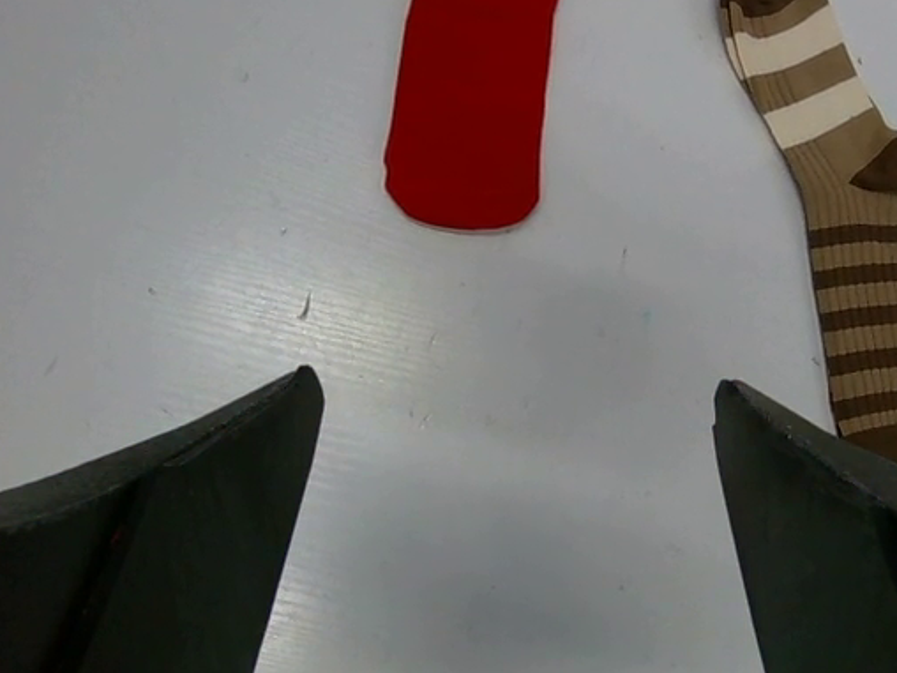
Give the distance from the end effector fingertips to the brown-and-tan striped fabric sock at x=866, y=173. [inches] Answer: 13.3 inches
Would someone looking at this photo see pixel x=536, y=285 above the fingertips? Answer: yes
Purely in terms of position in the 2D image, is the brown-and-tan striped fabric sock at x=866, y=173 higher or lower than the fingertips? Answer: higher
